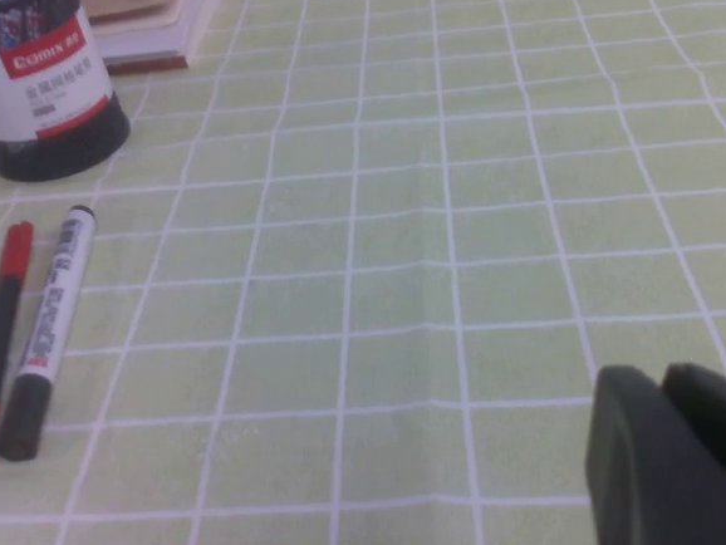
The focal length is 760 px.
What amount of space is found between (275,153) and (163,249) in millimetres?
90

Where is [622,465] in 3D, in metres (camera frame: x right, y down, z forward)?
(0.032, 0.024, 0.094)

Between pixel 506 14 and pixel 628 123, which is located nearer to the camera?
pixel 628 123

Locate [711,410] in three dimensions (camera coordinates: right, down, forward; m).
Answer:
(0.044, 0.017, 0.097)

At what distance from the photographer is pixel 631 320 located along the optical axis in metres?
0.300

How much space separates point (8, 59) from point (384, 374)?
0.260m

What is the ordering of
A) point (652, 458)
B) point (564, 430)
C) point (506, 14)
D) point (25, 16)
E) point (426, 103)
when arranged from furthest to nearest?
point (506, 14) > point (426, 103) > point (25, 16) > point (564, 430) > point (652, 458)

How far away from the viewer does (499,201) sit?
36.7cm

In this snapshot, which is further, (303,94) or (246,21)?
(246,21)

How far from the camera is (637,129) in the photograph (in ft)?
1.294

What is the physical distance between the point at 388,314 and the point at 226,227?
0.108 m

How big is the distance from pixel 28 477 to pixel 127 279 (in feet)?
0.352

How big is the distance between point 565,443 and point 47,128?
32.0cm

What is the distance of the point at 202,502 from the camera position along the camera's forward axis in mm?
266

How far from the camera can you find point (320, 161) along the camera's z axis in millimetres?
415

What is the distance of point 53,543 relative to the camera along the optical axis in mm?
263

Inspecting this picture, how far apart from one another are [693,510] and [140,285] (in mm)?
318

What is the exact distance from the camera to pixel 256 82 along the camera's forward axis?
0.493m

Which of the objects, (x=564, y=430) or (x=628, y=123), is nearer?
(x=564, y=430)

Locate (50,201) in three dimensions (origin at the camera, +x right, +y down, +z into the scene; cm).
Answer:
(-17.2, -3.9, 42.2)

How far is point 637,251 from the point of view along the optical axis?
328 millimetres

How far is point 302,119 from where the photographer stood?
0.449 m

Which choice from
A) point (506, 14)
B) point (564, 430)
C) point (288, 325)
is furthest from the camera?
point (506, 14)
